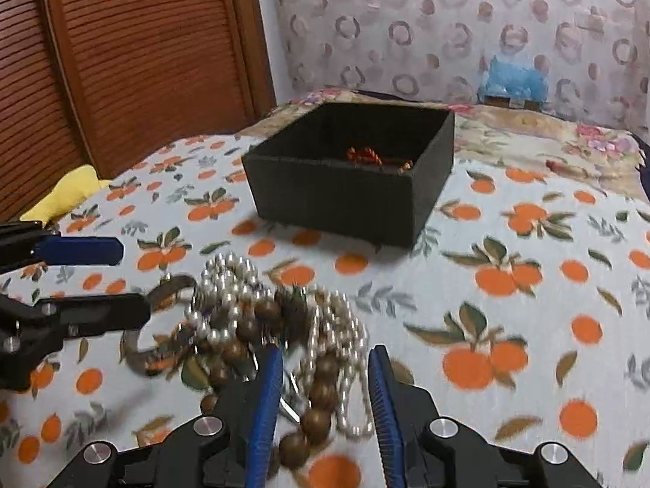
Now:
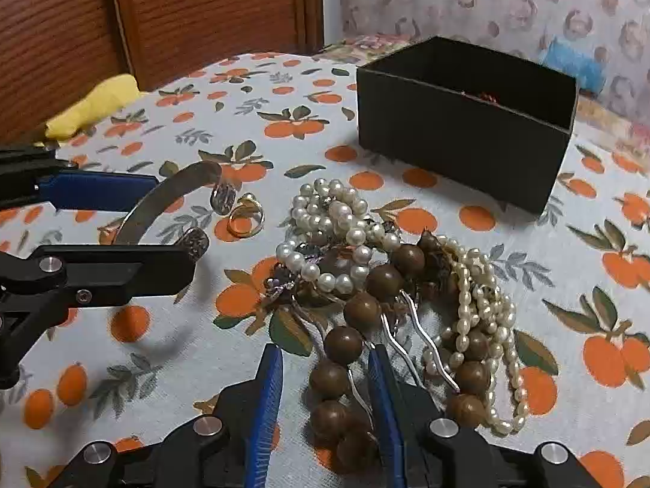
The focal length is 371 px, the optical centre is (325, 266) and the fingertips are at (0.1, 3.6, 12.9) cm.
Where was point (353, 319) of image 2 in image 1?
[227, 360]
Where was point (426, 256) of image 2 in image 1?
[281, 307]
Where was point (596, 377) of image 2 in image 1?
[457, 384]
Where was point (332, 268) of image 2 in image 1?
[217, 324]
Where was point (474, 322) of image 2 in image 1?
[322, 351]
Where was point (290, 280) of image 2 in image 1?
[192, 337]
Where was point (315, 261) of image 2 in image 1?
[207, 321]
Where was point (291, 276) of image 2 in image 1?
[193, 334]
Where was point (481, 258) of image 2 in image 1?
[341, 299]
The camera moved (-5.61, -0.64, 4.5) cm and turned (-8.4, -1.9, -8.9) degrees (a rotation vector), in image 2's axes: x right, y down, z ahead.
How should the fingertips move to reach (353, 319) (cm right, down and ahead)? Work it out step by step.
Same point in image 1: (227, 360)
Lens distortion: small
Corrected for the turn = (227, 360) rotated by (8.4, 1.9, 8.9) degrees = (233, 289)
Disparity in x = 233 - 353 = -120 px
Pixels from centre = 233 - 325 = -92 px
Depth = (focal length * move right - pixels from centre * move ahead) / disparity = (371 * (-5.61) - (-92) * 4.5) / (-120) = (-2081.31 - (-414)) / (-120) = -1667.31 / (-120) = 13.9 cm
Right of the camera = (x - centre x) * depth / focal length = (353 - 325) * 13.9 / 371 = 1.0 cm
Down from the camera = (y - centre y) * depth / focal length = (319 - 266) * 13.9 / 371 = 2.0 cm
From the fingertips = (right, down, depth) - fingertips = (1.0, 2.0, 13.9) - (0.1, 3.6, 12.9) = (0.9, -1.6, 1.0) cm
Would the fingertips close on that exact spot? maybe
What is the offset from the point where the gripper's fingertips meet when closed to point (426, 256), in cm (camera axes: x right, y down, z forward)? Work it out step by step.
Same point in image 1: (281, 307)
Lens distortion: small
Corrected for the turn = (281, 307) rotated by (8.4, 1.9, 8.9) degrees = (292, 246)
Disparity in x = 292 - 426 = -134 px
Pixels from centre = 292 - 325 = -33 px
Depth = (focal length * move right - pixels from centre * move ahead) / disparity = (371 * (-5.61) - (-33) * 4.5) / (-134) = (-2081.31 - (-148.5)) / (-134) = -1932.81 / (-134) = 14.4 cm
Right of the camera = (x - centre x) * depth / focal length = (426 - 325) * 14.4 / 371 = 3.9 cm
Down from the camera = (y - centre y) * depth / focal length = (256 - 266) * 14.4 / 371 = -0.4 cm
From the fingertips = (right, down, depth) - fingertips = (3.9, -0.4, 14.4) - (0.1, 3.6, 12.9) = (3.8, -4.0, 1.5) cm
Would the fingertips close on that exact spot? no
